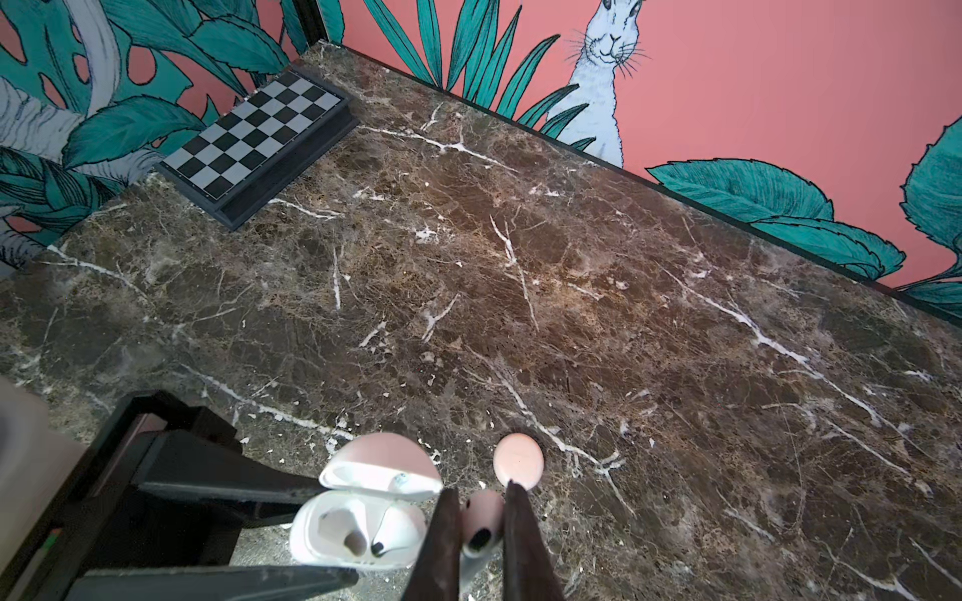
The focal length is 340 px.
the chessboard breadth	13.3cm
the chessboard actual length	24.8cm
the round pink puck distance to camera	32.6cm
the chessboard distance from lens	48.6cm
